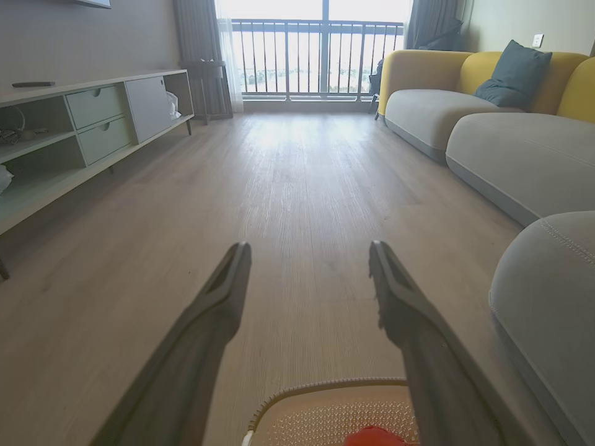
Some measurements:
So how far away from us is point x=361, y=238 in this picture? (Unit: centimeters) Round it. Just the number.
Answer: 112
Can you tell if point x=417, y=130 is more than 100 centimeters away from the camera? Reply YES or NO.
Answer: YES
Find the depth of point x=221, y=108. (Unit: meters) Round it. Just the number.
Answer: 3.26
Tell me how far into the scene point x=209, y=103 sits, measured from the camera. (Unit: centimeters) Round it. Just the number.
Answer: 320
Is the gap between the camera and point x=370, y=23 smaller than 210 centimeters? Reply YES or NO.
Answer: NO
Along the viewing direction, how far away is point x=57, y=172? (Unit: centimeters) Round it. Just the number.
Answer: 126
